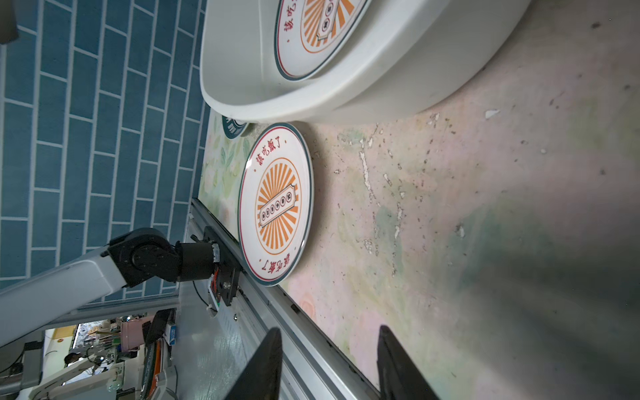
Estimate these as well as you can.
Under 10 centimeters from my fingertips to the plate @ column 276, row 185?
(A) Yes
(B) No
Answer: B
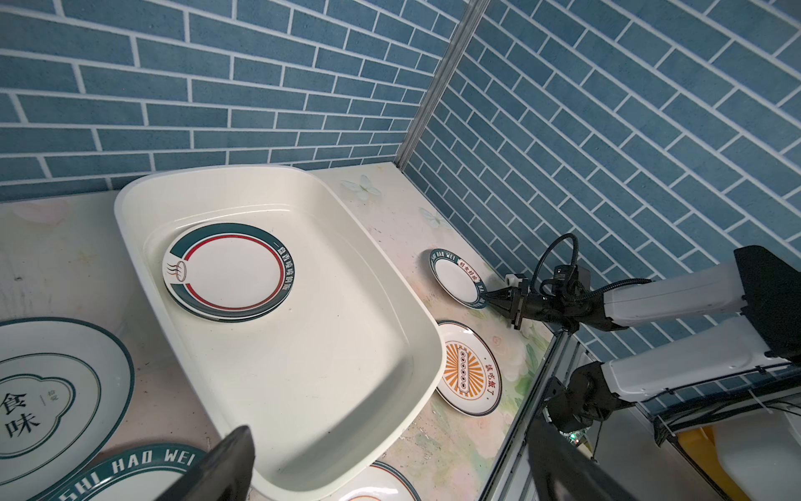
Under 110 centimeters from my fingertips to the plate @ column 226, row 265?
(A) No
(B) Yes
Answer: B
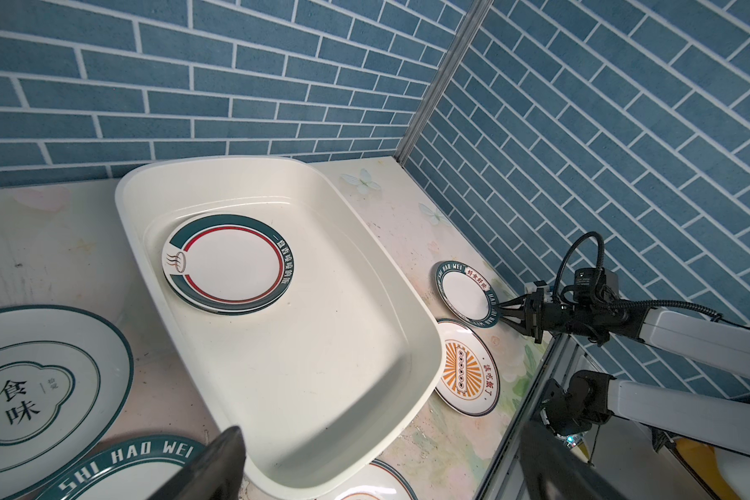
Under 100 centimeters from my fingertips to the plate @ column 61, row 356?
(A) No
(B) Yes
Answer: B
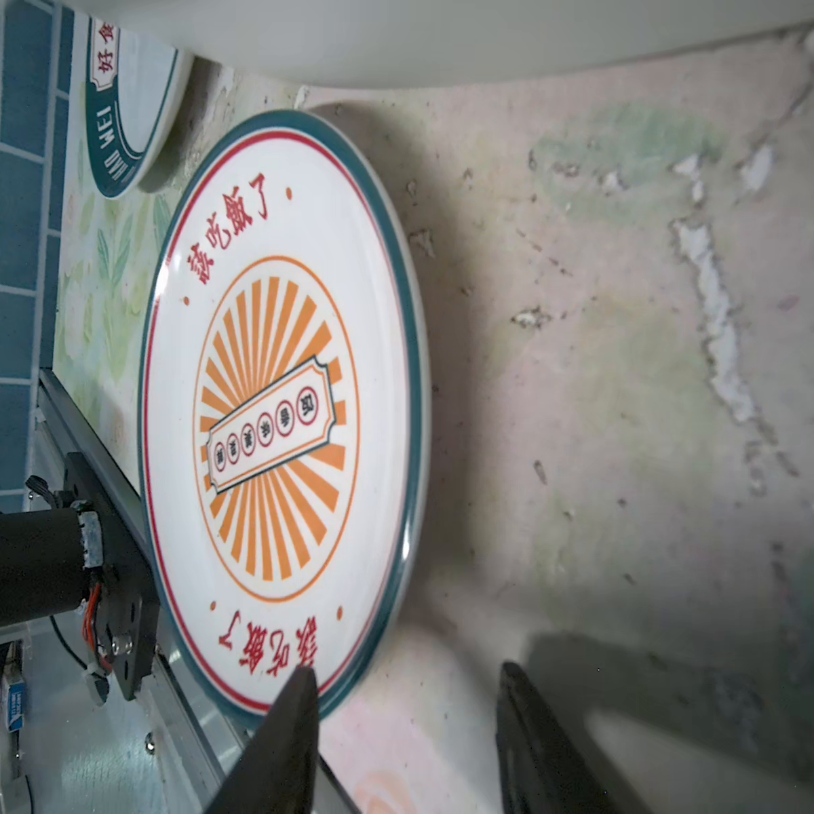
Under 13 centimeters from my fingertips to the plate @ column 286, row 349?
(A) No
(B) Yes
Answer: B
